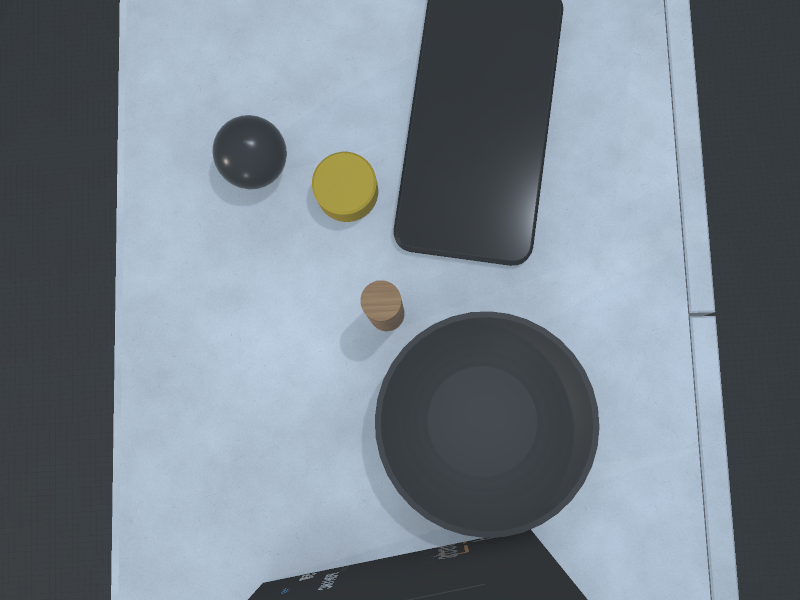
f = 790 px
Prompt: Judging by the image, how wide do you think the bowl @ (487, 424) is? Answer in a sentence.
Response: It measures about 0.111 metres.

Prompt: Would a 0.02 metres slot accommodate the ball widthwise? Answer yes or no.
Response: No.

Prompt: What distance is there between the bowl @ (487, 424) and the ball @ (249, 152)? Answer in a sentence.
Response: My estimate is 0.191 metres.

